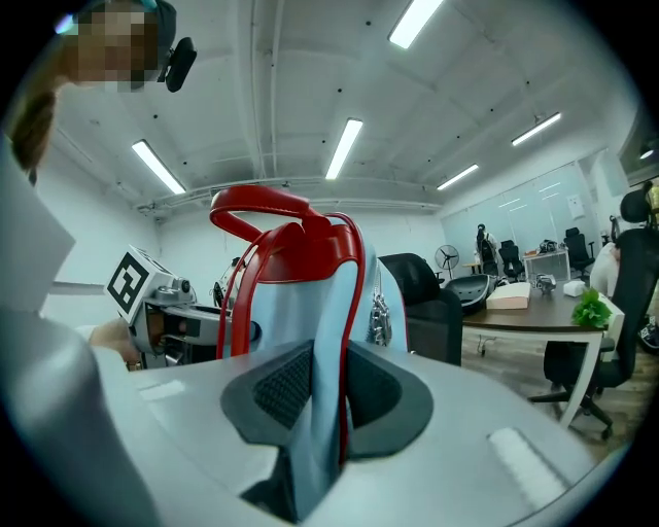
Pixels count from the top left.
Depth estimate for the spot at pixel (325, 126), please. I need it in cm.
about 227 centimetres

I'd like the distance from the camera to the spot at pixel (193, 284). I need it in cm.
about 304 centimetres

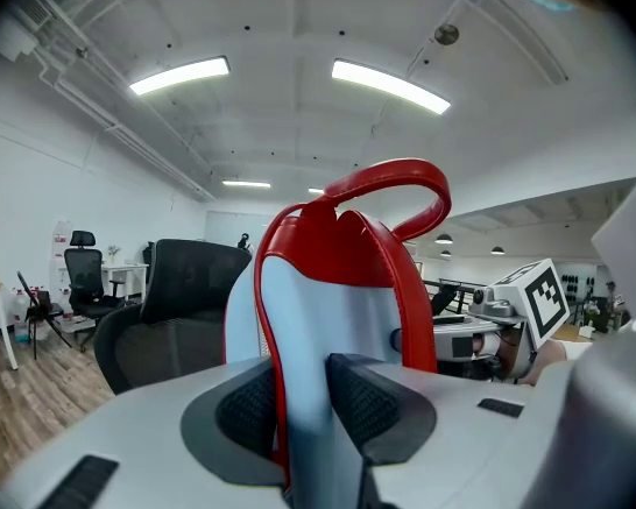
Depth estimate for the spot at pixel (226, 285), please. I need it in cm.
about 47 centimetres

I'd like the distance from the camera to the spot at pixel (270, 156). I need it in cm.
about 440 centimetres

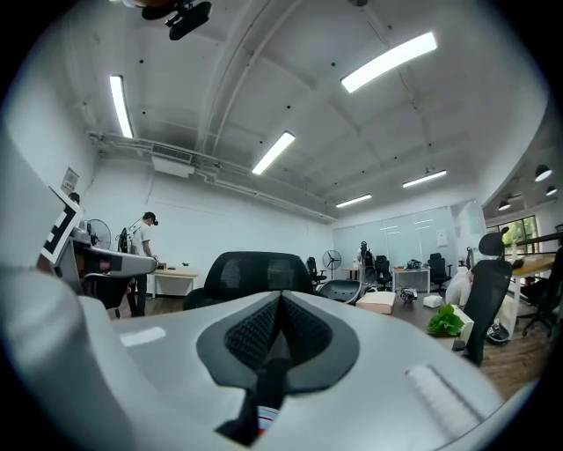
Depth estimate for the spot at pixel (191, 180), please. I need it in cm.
about 306 centimetres

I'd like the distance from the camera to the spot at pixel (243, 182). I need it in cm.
about 358 centimetres

